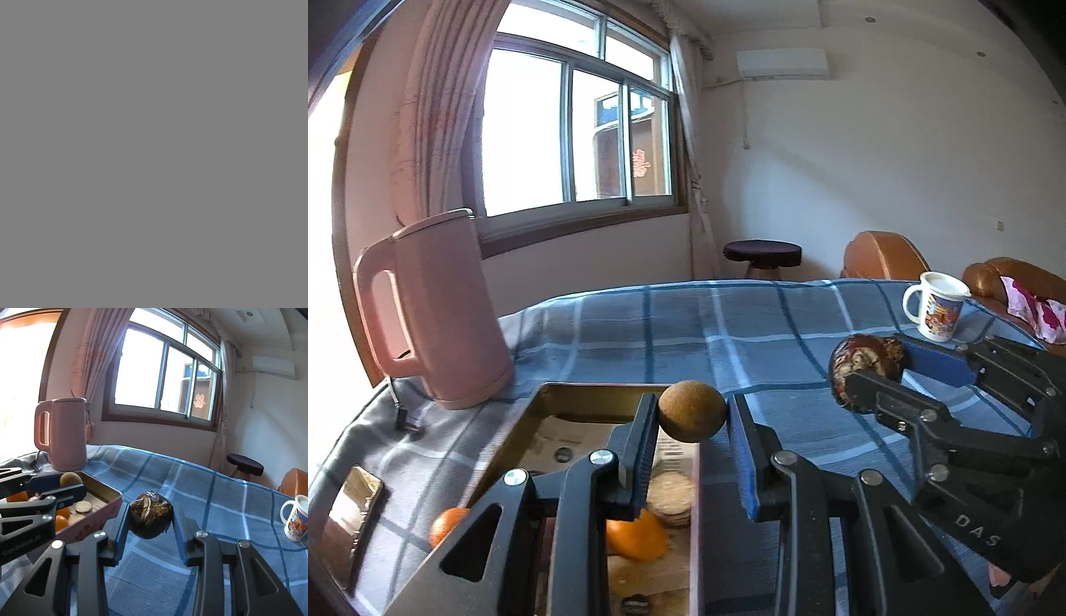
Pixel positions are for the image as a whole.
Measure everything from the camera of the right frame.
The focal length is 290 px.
Q: Range to point x=676, y=324?
A: about 40.7 centimetres
Q: Next, the distance between the round brown fruit at x=692, y=412 and the open tin at x=591, y=396.
A: about 17.1 centimetres
Q: What is the distance between the camera and the round brown fruit at x=692, y=412?
A: about 10.5 centimetres
